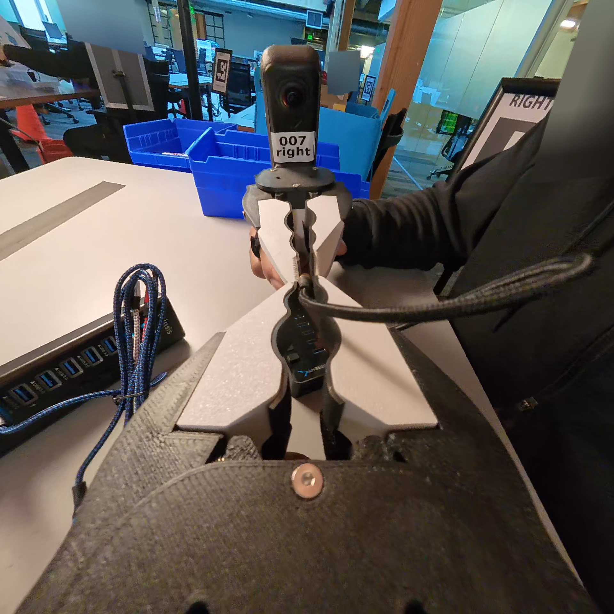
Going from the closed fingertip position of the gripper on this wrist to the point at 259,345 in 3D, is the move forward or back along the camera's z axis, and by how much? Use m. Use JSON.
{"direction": "back", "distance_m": 0.064}

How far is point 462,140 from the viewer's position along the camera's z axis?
3.507m

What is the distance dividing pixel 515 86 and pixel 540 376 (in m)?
0.661

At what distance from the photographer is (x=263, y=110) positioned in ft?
2.510

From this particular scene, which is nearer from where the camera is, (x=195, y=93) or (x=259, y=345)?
(x=259, y=345)

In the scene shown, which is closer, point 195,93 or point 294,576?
point 294,576

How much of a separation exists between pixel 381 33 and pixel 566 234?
6993 mm

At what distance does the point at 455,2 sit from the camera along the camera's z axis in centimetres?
325.0

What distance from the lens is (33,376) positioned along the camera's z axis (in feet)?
0.572

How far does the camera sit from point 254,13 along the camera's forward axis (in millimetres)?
4789

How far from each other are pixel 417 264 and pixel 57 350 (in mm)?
438

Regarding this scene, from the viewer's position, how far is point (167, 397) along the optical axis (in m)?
0.071

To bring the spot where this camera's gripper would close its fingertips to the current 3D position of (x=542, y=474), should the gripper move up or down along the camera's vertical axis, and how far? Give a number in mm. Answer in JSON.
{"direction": "down", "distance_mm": 153}

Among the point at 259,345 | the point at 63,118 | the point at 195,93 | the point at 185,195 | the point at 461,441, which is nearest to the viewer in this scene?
the point at 461,441

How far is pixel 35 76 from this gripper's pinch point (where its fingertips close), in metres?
2.713

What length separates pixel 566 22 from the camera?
2217mm

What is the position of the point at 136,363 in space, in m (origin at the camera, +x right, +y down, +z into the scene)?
(-0.115, 0.038, 0.173)

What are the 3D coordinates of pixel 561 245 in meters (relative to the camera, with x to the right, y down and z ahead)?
(0.225, -0.055, 0.227)

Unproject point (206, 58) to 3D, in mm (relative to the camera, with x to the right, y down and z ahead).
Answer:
(-1773, -4396, 4555)

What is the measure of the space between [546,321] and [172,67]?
635.7 cm

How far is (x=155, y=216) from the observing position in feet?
1.461

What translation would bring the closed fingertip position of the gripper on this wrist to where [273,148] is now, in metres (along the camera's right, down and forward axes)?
(-0.031, -0.130, 0.083)

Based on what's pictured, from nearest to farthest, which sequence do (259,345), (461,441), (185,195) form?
(461,441) → (259,345) → (185,195)

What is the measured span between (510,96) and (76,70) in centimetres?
246.7

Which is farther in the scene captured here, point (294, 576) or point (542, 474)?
point (542, 474)

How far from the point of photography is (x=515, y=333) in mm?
254

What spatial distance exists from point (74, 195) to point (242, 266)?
362 millimetres
